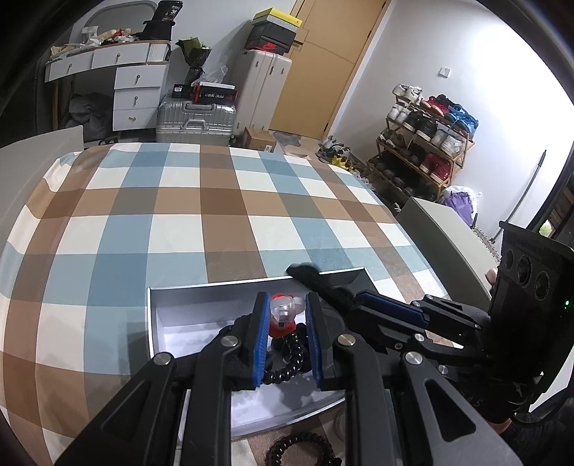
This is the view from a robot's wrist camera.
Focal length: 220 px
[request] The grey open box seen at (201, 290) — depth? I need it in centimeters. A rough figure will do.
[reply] 13 cm
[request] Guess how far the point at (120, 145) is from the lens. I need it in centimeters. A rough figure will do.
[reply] 31 cm
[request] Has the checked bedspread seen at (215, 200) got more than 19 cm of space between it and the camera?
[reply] yep
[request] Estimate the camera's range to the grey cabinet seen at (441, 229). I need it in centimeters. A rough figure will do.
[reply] 42 cm
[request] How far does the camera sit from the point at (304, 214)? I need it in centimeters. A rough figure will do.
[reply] 34 cm
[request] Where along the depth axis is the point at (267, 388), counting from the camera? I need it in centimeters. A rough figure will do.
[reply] 15 cm
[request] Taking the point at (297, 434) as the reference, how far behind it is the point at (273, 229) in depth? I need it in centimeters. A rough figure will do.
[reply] 17 cm
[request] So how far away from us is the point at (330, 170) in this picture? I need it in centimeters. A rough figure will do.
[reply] 52 cm
